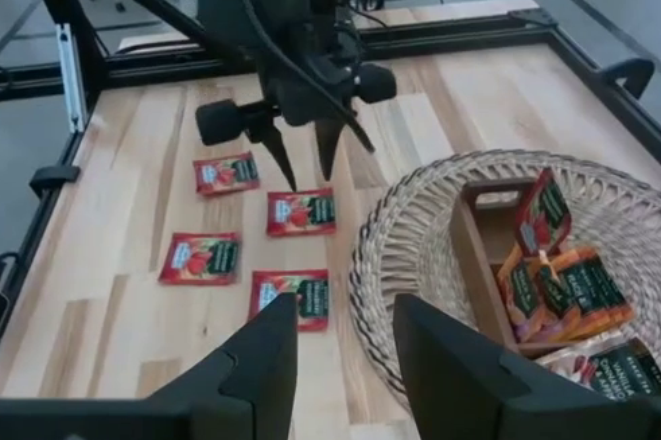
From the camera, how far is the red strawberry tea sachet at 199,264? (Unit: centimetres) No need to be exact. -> About 45 cm.
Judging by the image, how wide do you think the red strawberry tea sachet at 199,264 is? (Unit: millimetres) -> About 76 mm.
